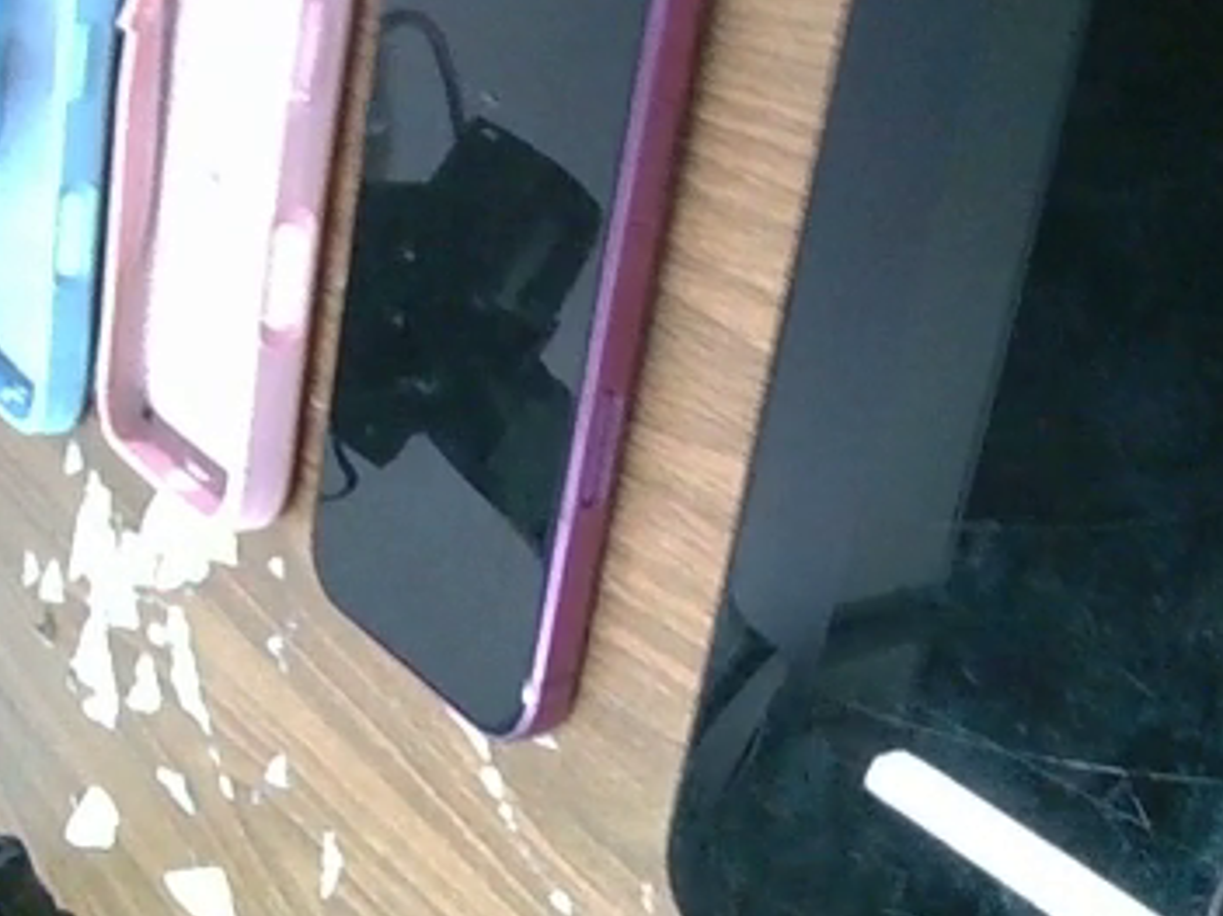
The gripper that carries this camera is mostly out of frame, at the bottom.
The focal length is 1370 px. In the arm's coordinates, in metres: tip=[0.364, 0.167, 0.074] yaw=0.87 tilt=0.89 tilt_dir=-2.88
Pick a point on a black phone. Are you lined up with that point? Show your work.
Black phone: pixel (1120, 471)
Where the gripper would land, going straight down: (1111, 772)
Error right in the picture ≈ 0.002 m
Error up in the picture ≈ 0.030 m
Picture right, in the arm's axes = (cos(yaw), sin(yaw)) = (cos(0.87), sin(0.87)) = (0.645, 0.764)
Picture up, in the arm's axes = (-sin(yaw), cos(yaw)) = (-0.764, 0.645)
Move = error right × picture right + error up × picture up = 0.002 × (0.645, 0.764) + 0.030 × (-0.764, 0.645) = (-0.022, 0.021) m
New position = tip + move = (0.364, 0.167) + (-0.022, 0.021) = (0.342, 0.188) m
Length of the move = √((-0.022)² + 0.021²) = 0.030 m
Lined up (within 0.02 m)? 0.030 ≥ 0.02, so no
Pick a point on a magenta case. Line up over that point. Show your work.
Magenta case: pixel (500, 193)
Where the gripper would land, going straight down: (1111, 772)
Error right in the picture ≈ -0.096 m
Error up in the picture ≈ 0.070 m
Picture right, in the arm's axes = (cos(yaw), sin(yaw)) = (cos(0.87), sin(0.87)) = (0.645, 0.764)
Picture up, in the arm's axes = (-sin(yaw), cos(yaw)) = (-0.764, 0.645)
Move = error right × picture right + error up × picture up = -0.096 × (0.645, 0.764) + 0.070 × (-0.764, 0.645) = (-0.115, -0.028) m
New position = tip + move = (0.364, 0.167) + (-0.115, -0.028) = (0.249, 0.139) m
Length of the move = √((-0.115)² + (-0.028)²) = 0.118 m
Lined up to begin with (within 0.02 m)? 0.118 ≥ 0.02, so no
